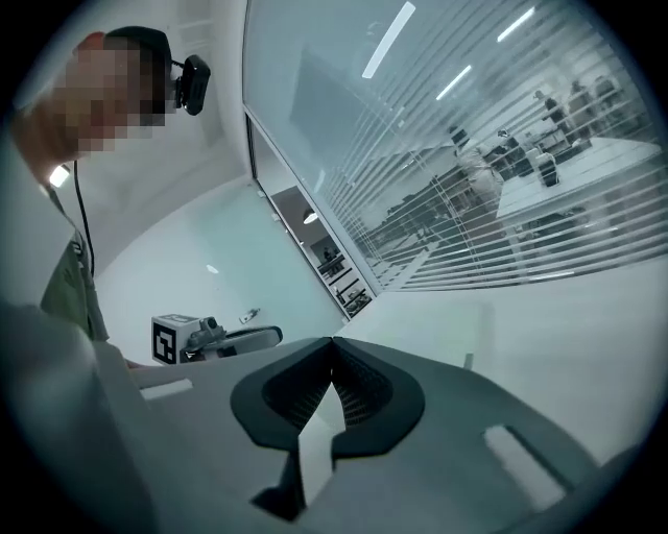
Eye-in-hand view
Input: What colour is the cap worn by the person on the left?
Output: The cap looks mostly black.
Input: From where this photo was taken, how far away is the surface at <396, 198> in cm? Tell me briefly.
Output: Around 43.9 cm.
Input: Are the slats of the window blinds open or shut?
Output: The slats are open, so the room behind the glass can be seen.
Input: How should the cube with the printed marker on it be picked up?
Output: Grip opposite sides, keeping the printed pattern clean.
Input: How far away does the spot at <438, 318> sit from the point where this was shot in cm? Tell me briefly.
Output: 35.5 cm.
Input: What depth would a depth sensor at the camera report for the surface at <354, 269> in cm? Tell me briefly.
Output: Approximately 83.8 cm.
